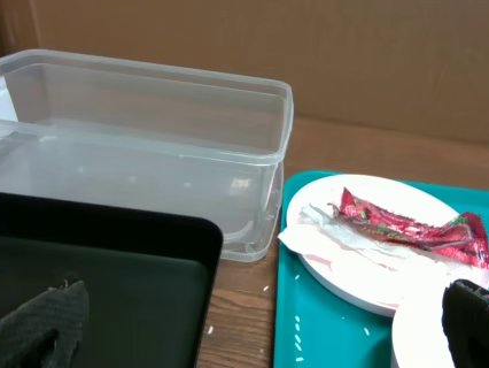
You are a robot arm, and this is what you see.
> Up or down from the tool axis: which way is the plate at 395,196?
down
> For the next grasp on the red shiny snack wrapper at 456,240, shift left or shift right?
right
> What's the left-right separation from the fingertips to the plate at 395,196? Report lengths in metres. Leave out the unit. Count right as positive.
+0.142
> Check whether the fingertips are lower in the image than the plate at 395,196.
yes
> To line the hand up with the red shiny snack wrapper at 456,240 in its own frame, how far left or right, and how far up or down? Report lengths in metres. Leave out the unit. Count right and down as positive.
+0.156, +0.120
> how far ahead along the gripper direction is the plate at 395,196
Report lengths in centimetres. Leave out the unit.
28.4
